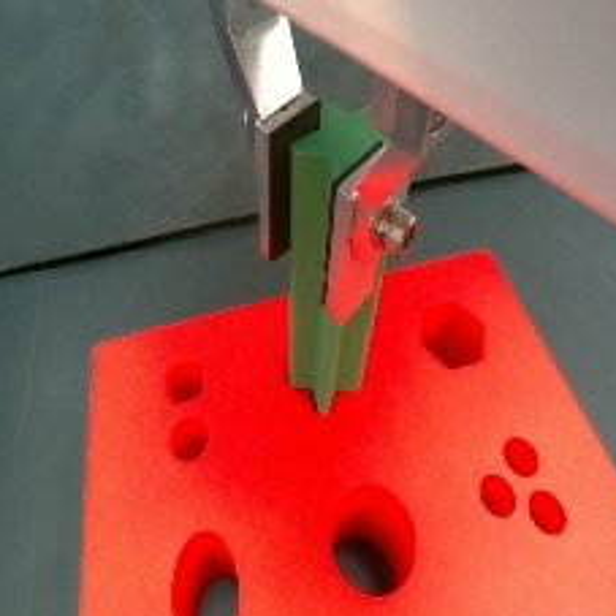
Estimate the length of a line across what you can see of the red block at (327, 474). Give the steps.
Real size ≈ 23.7 cm
Edge pixels: (88, 474), (614, 474)
Apparent size = 614 - 88 = 526 px
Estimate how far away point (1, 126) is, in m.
0.306
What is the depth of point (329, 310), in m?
0.152
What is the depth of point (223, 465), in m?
0.195
